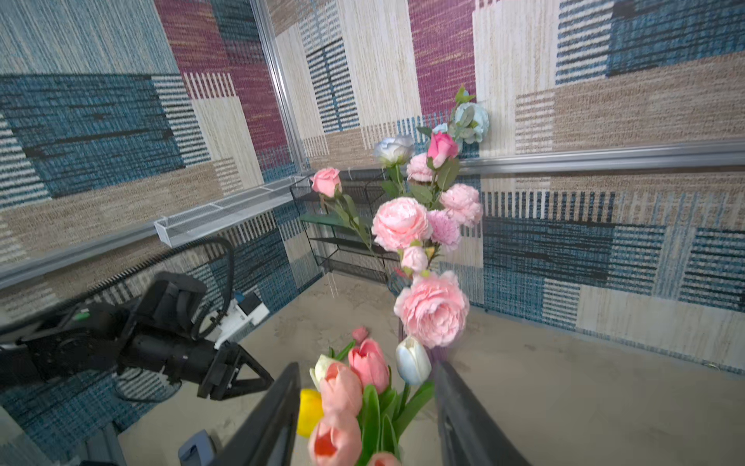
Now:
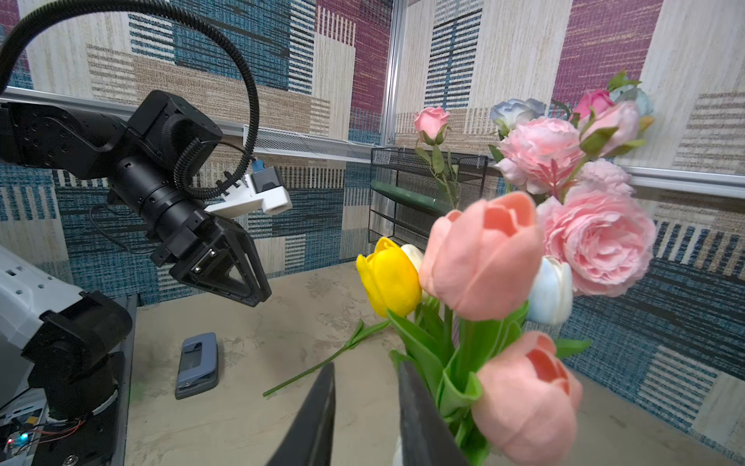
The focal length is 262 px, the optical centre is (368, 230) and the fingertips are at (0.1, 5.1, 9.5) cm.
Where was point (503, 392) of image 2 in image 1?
out of view
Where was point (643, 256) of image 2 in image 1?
[459, 318]
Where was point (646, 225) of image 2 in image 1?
[458, 297]
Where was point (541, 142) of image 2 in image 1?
[395, 229]
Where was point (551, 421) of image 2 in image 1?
out of view
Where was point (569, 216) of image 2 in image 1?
[414, 306]
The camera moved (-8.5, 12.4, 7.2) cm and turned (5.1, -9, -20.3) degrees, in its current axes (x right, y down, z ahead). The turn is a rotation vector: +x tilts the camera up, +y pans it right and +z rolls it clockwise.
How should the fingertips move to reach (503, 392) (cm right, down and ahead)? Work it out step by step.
In image 1: out of view, so can't triangulate
Estimated depth ≈ 9.4 cm
Right of the camera ≈ 4.9 cm
Down from the camera ≈ 5.4 cm
From the fingertips = (right, down, depth) - fingertips = (4.9, 5.4, 9.4) - (0.1, 5.1, 9.5) = (4.8, 0.3, -0.1) cm
Is that point where the fingertips would close? maybe
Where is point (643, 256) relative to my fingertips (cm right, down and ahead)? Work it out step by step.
In image 1: (459, 318)
Lens distortion: small
With the camera's turn undone = (459, 318) rotated by (-5.1, 9, 20.3) degrees = (467, 388)
Shift in x = 467 - 643 = -176 px
Pixels from centre = 467 - 368 = 99 px
Depth = (focal length × move right - pixels from centre × move ahead) / shift = (262 × (-8.5) - 99 × 7.2) / (-176) = (-2227 - 712.8) / (-176) = -2939.8 / (-176) = 16.7 cm
Right of the camera ≈ 17.6 cm
Down from the camera ≈ 1.5 cm
From the fingertips = (right, down, depth) - fingertips = (17.6, 1.5, 16.7) - (0.1, 5.1, 9.5) = (17.5, -3.6, 7.2) cm
Is that point where the fingertips would close? no
